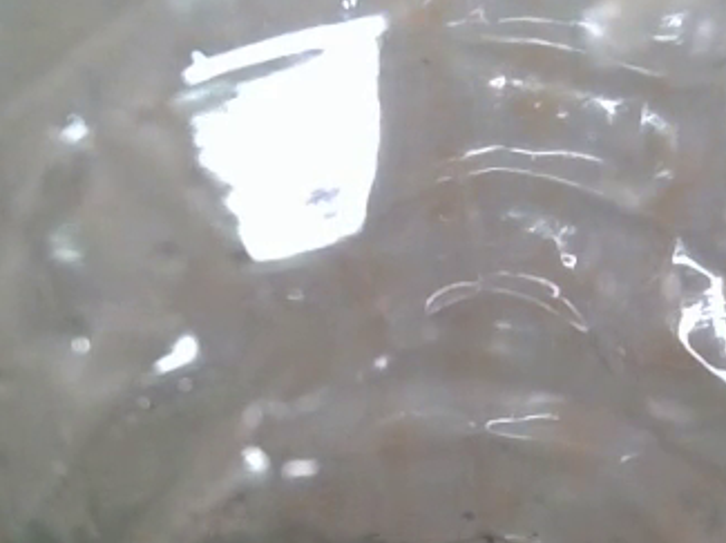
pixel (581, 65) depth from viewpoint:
27.3 cm
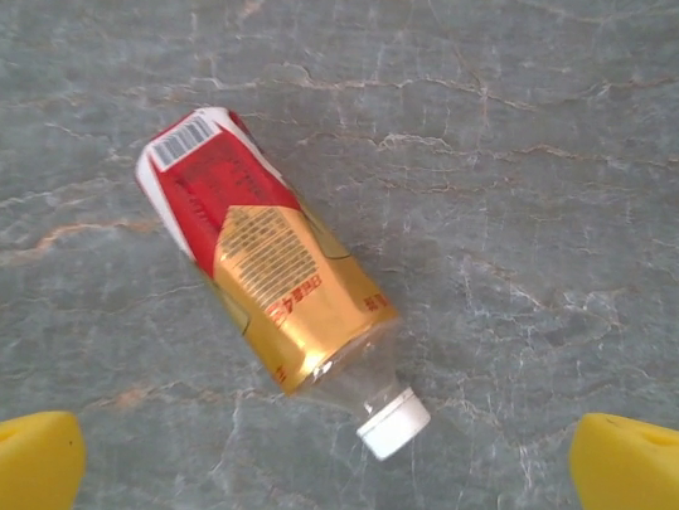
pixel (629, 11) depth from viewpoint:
29.9 cm
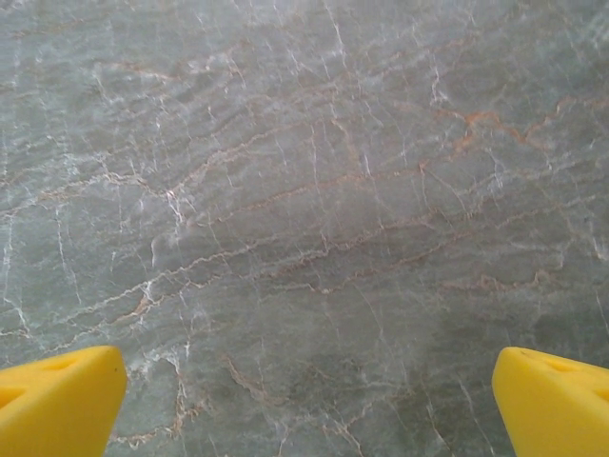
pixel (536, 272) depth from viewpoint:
15.4 cm
